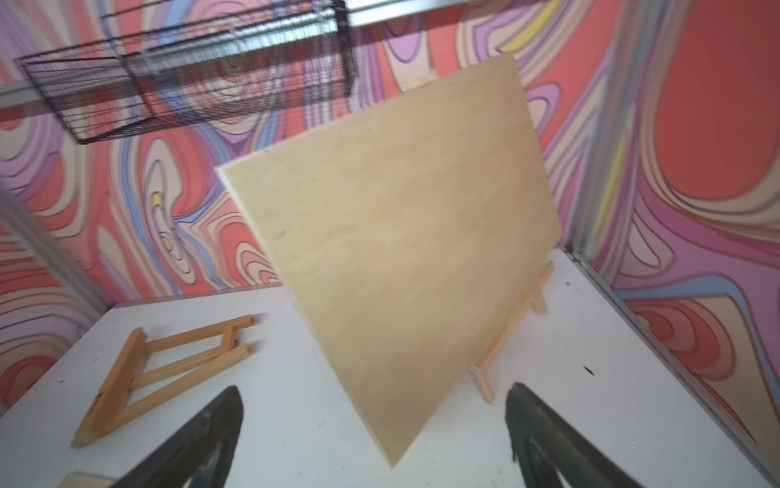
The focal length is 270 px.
- gap between jaw tips and the large pale wooden board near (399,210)? (Unit: mm)
- 202 mm
